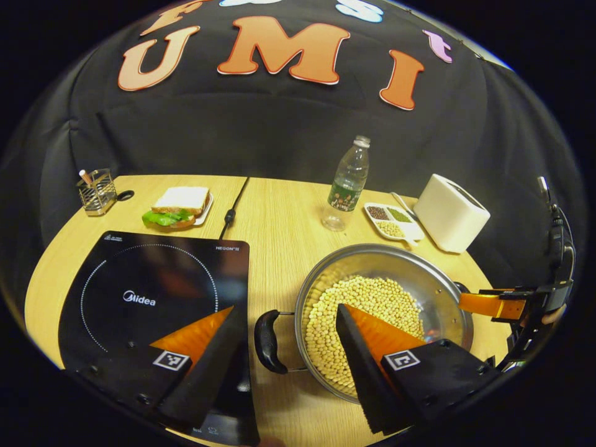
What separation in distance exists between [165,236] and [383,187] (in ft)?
2.351

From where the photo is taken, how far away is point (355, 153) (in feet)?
1.110

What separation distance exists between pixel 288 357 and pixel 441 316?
0.230 m

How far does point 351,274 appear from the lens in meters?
0.273

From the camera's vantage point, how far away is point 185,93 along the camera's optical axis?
0.432m

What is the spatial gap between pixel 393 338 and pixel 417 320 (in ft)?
0.681

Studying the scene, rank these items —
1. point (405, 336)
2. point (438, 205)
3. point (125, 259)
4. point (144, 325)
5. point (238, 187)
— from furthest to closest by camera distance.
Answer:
1. point (238, 187)
2. point (438, 205)
3. point (125, 259)
4. point (144, 325)
5. point (405, 336)

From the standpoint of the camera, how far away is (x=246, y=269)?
9.87 inches

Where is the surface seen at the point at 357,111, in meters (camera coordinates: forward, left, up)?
(0.521, -0.197, 0.405)

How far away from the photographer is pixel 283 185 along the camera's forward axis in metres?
0.581

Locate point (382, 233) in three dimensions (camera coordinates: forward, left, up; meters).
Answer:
(0.410, -0.186, -0.025)

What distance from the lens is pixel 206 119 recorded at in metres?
0.505

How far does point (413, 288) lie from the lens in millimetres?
265

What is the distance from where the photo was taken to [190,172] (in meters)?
0.616

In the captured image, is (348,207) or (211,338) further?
(348,207)

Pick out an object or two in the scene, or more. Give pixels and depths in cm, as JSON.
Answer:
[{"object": "induction cooktop", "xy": [150, 298], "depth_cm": 16.9}]

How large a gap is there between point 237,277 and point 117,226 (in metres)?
0.336

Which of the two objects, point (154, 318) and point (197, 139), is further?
point (197, 139)
